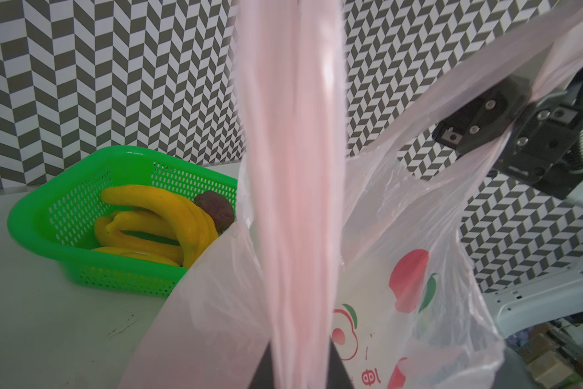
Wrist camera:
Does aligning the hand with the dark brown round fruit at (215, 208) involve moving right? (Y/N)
N
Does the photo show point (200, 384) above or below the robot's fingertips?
Point (200, 384) appears below the robot's fingertips in the photo.
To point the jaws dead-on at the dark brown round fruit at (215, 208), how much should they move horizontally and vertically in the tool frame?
It's 0.149m left and 0.095m down in the gripper's frame.
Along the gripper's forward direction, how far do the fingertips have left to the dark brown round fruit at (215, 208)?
0.318m ahead.
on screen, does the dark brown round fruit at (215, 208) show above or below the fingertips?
The dark brown round fruit at (215, 208) appears above the fingertips in the picture.
